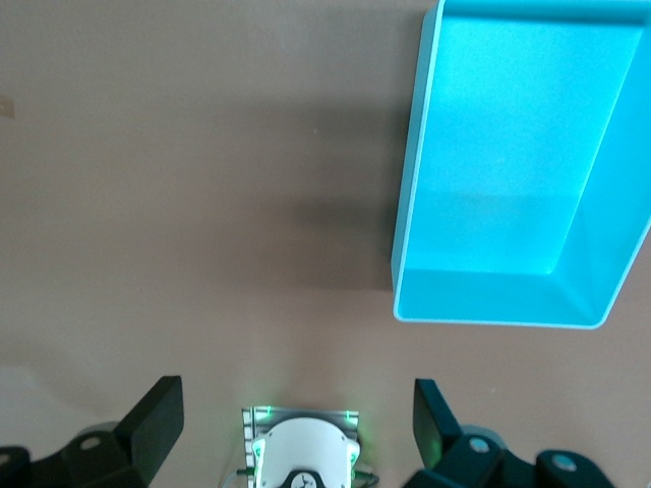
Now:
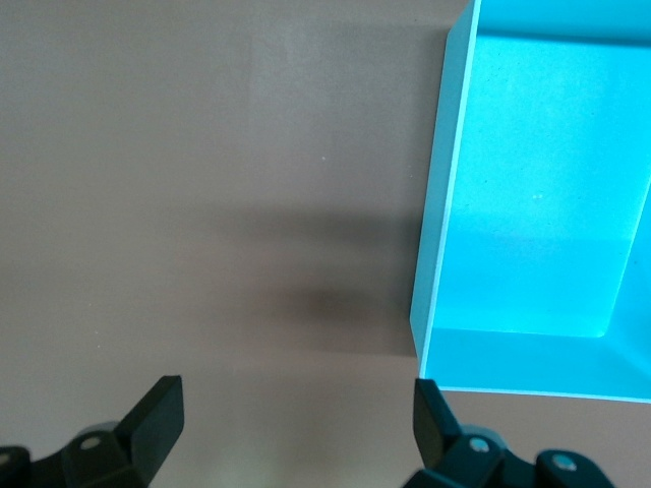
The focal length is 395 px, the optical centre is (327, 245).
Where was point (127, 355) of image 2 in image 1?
[161, 292]
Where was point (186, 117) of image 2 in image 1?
[193, 97]
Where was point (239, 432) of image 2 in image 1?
[255, 348]
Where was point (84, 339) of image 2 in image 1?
[126, 280]
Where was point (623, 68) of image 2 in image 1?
[581, 45]
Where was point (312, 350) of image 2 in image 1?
[310, 286]
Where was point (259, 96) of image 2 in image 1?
[256, 76]
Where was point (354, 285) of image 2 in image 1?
[343, 235]
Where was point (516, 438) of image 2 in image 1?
[476, 351]
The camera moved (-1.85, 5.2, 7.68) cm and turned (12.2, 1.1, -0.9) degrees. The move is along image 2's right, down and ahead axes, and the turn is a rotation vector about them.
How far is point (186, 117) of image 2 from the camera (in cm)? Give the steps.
Match in image 1: (193, 97)
Lens distortion: small
Corrected for the turn = (193, 97) rotated by (-12.2, -1.1, 0.9) degrees = (194, 184)
Disparity in y = 184 - 117 = 67 px
Pixels from centre = 184 - 245 = -61 px
Depth = (focal length * move down - pixels from centre * move ahead) / disparity = (395 * 5.2 - (-61) * 7.68) / 67 = (2054 - (-468.48)) / 67 = 2522.48 / 67 = 37.6 cm
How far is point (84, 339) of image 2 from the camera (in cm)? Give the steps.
Match in image 1: (126, 280)
Lens distortion: small
Corrected for the turn = (126, 280) rotated by (-12.2, -1.1, 0.9) degrees = (106, 365)
Disparity in y = 365 - 339 = 26 px
Pixels from centre = 365 - 245 = 120 px
Depth = (focal length * move down - pixels from centre * move ahead) / disparity = (395 * 5.2 - 120 * 7.68) / 26 = (2054 - 921.6) / 26 = 1132.4 / 26 = 43.6 cm
